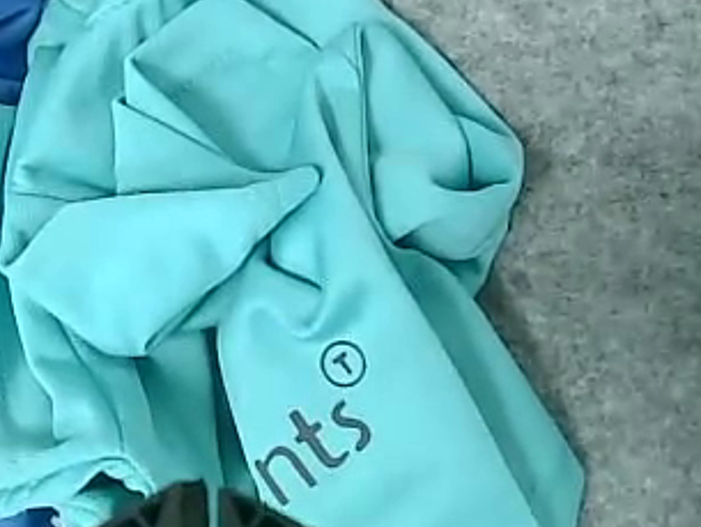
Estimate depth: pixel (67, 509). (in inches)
Somewhere near 9.7 inches.

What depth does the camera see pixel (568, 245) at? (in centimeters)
About 29.0 centimeters.

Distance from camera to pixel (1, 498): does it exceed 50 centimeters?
No.

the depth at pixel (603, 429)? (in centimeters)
Maybe 28.3 centimeters.

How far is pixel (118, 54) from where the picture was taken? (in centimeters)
Roughly 26.2 centimeters from the viewpoint.

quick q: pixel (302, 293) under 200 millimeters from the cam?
No.

